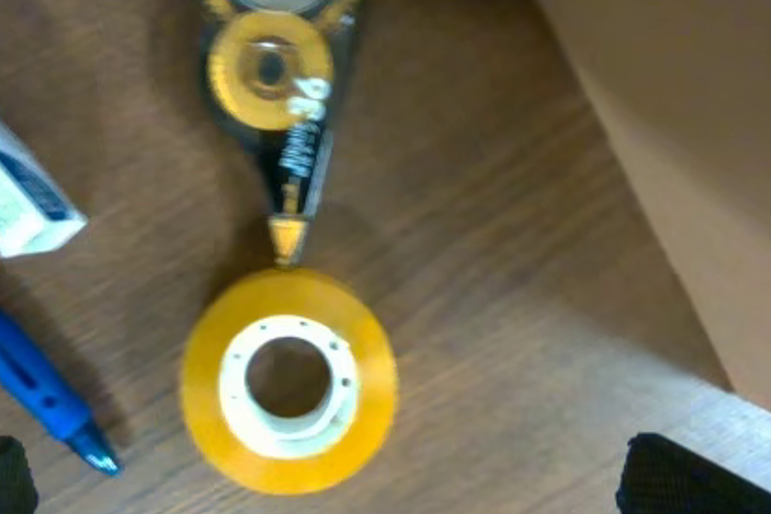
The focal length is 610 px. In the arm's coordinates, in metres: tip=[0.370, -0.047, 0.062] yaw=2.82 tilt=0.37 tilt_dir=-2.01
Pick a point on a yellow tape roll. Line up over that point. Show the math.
Yellow tape roll: pixel (293, 455)
Where the gripper would land: (320, 365)
Gap right in the image ≈ -0.006 m
Gap up in the image ≈ -0.022 m
Image right, in the arm's axes = (cos(yaw), sin(yaw)) = (cos(2.82), sin(2.82)) = (-0.949, 0.316)
Image up, in the arm's axes = (-sin(yaw), cos(yaw)) = (-0.316, -0.949)
Move = gap right × image right + gap up × image up = -0.006 × (-0.949, 0.316) + (-0.022) × (-0.316, -0.949) = (0.013, 0.019) m
New position = tip + move = (0.370, -0.047) + (0.013, 0.019) = (0.383, -0.028) m
Length of the move = √(0.013² + 0.019²) = 0.023 m
Already lined up (within 0.02 m)? 0.023 ≥ 0.02, so no
